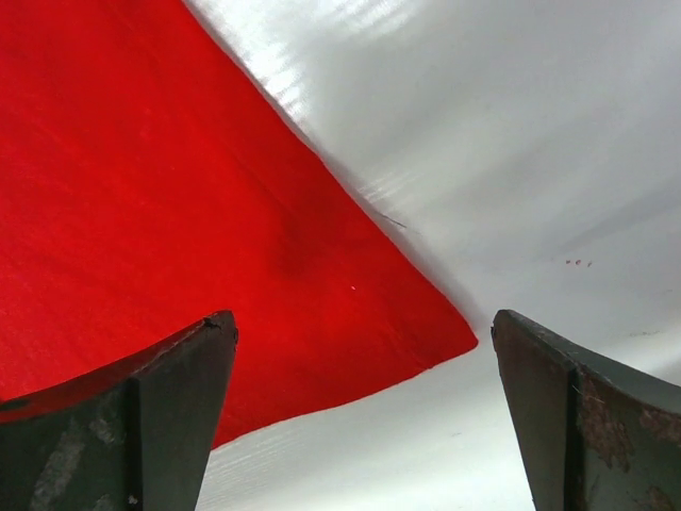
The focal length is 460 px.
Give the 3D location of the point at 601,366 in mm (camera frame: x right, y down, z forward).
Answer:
(53, 23, 90)

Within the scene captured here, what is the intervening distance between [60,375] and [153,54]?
6.63 inches

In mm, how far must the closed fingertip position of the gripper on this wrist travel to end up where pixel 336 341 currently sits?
42

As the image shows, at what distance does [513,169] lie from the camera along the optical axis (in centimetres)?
13.8

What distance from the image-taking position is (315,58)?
131 mm

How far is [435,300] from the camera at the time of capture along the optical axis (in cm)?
16.9

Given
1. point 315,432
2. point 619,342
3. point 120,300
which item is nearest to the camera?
point 619,342

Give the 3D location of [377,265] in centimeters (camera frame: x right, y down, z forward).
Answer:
(1.3, 0.4, 16.5)

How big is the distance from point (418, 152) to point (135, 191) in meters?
0.10

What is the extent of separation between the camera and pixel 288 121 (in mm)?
142

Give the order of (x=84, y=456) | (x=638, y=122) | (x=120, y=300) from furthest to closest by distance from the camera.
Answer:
(x=120, y=300) → (x=638, y=122) → (x=84, y=456)

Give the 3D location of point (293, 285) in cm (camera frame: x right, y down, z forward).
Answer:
(-1.8, 1.1, 17.6)

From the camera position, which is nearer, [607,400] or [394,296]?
[607,400]

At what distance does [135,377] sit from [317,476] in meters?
0.18

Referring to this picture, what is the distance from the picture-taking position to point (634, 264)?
5.80 inches

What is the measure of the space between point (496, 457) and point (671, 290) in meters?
0.11

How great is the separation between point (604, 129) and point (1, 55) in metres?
0.18

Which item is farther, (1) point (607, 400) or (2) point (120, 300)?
(2) point (120, 300)

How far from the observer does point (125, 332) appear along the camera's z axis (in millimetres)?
204

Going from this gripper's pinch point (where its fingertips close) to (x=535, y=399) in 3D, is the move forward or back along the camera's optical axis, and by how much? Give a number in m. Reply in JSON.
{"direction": "back", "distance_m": 0.040}

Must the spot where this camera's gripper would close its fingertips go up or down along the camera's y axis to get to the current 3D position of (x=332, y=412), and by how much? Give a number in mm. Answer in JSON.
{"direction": "down", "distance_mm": 52}

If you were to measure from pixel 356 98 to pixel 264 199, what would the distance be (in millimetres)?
47

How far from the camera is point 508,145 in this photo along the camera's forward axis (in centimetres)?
13.4

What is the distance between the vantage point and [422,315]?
0.568ft

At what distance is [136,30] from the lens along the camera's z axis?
0.443ft

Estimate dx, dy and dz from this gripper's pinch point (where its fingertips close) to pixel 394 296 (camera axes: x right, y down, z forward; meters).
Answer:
(0.012, -0.005, 0.022)

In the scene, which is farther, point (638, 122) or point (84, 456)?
point (638, 122)
